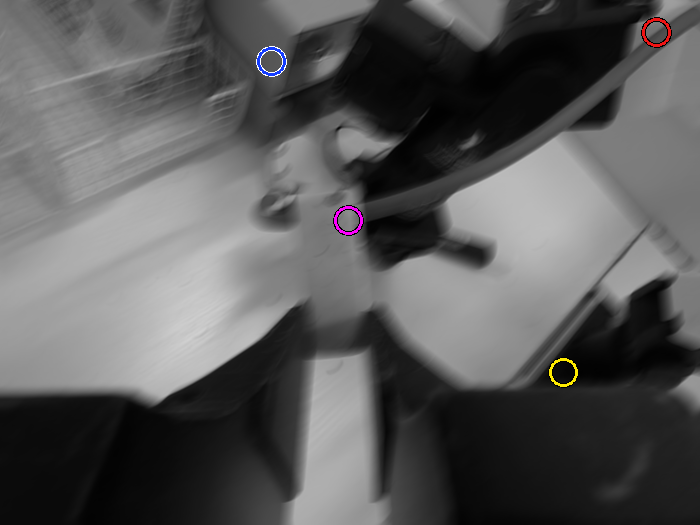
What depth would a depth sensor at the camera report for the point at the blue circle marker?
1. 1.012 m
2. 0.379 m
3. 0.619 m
2. 0.379 m
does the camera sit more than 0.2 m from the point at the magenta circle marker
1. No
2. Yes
1. No
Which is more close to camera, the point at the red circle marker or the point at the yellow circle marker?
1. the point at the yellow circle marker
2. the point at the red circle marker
2. the point at the red circle marker
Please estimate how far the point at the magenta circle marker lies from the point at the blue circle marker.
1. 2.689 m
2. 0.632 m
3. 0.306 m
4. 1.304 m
3. 0.306 m
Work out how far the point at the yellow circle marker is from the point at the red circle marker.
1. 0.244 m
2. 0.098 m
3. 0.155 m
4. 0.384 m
4. 0.384 m
